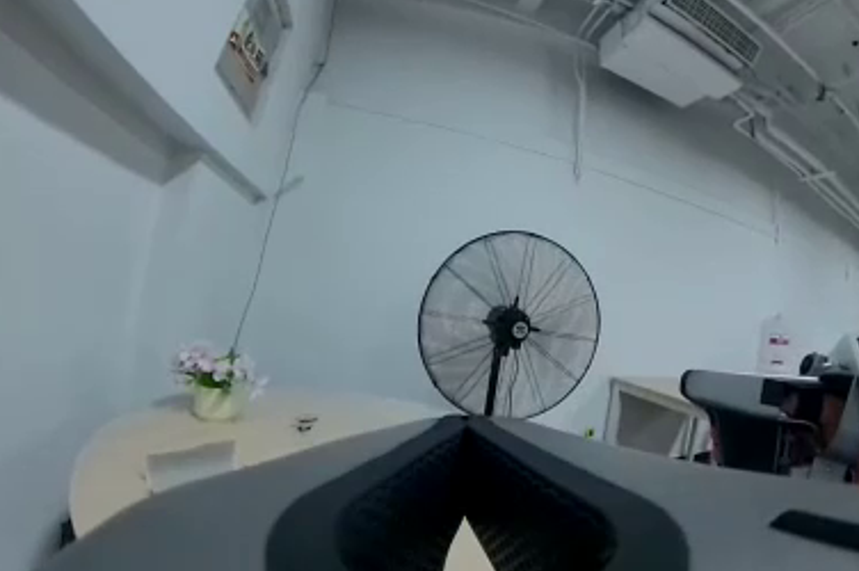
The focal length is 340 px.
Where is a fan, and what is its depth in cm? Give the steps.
Position in the image: (508, 314)
Endpoints: (419, 324), (599, 324)
Size in pixels = 599 − 419 = 180 px
Physical size ≈ 73.3 cm
Depth = focal length × physical size ÷ size in pixels = 340 × 73.3 ÷ 180 = 138.5 cm
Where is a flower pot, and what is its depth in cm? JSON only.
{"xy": [209, 403], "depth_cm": 65.4}
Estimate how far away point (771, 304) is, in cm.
261.1
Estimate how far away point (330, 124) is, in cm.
184.5
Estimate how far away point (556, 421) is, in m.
1.97
